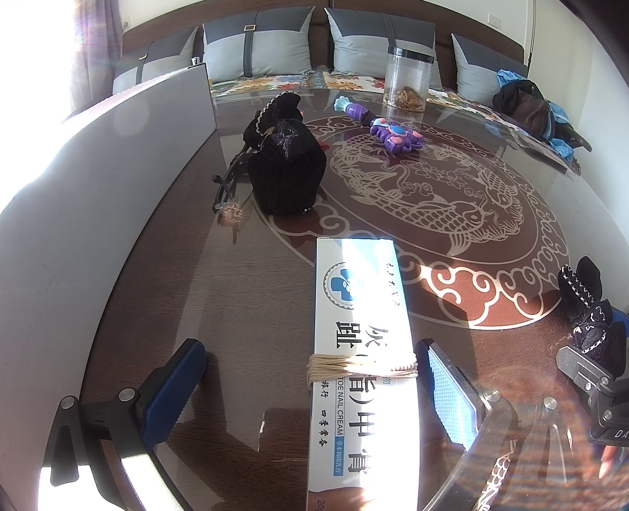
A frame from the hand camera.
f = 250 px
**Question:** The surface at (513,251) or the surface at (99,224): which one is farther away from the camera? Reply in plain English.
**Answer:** It would be the surface at (513,251).

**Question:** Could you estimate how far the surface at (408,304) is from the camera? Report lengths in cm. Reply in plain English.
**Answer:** 12.7cm.

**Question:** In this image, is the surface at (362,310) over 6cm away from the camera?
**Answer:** Yes.

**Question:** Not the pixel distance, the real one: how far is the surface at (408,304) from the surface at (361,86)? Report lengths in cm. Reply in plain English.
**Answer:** About 91.8cm, straight-line.

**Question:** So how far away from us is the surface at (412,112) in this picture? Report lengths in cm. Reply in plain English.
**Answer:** Roughly 35.8cm.

